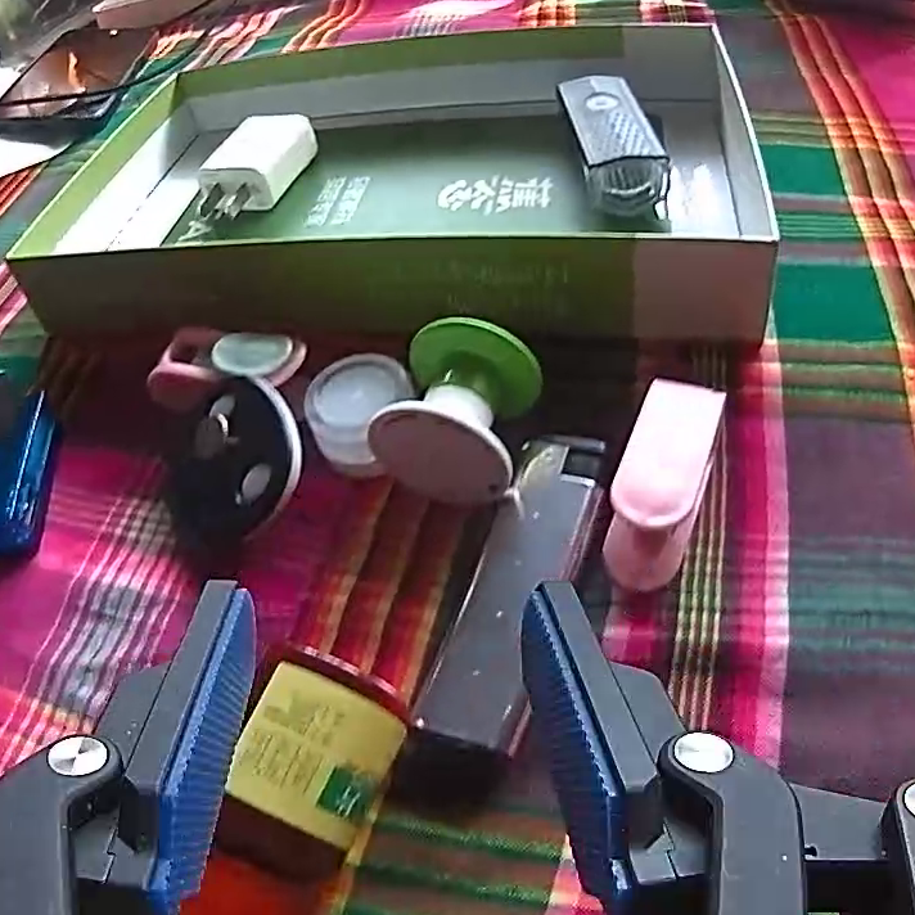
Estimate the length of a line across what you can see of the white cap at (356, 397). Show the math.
Actual size ≈ 3.0 cm
Opposite edges: (329, 463), (374, 354)
Size in pixels = √((374 − 329)² + (463 − 354)²) = 118 px
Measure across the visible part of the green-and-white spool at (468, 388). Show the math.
Actual size ≈ 4.2 cm
Opposite edges: (423, 494), (496, 325)
Size in pixels = √((496 − 423)² + (494 − 325)²) = 184 px
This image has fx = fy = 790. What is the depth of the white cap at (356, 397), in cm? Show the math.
Depth = focal length × actual size / size in pixels = 790 × 3.0 / 118 = 20.1 cm
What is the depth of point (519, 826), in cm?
13.2
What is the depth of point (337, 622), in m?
0.171
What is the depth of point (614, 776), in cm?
7.4
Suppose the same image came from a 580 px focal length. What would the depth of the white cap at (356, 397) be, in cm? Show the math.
Depth = focal length × actual size / size in pixels = 580 × 3.0 / 118 = 14.7 cm
